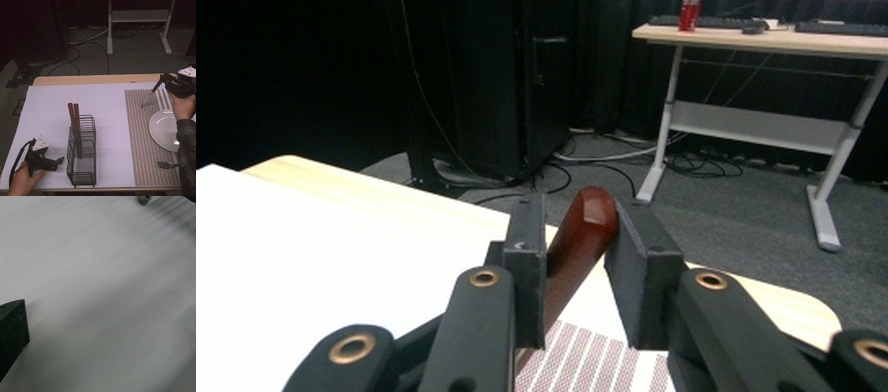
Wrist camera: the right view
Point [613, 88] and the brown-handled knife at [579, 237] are 219 cm apart.
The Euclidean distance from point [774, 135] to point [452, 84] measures 149 cm.
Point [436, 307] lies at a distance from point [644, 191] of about 154 cm.
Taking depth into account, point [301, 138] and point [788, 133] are 201 cm apart.
